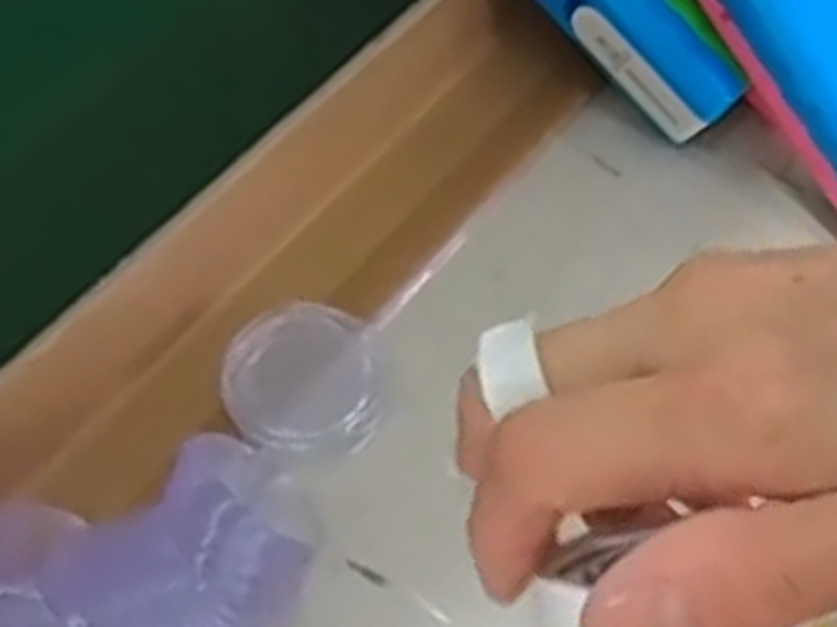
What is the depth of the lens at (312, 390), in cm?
41.0
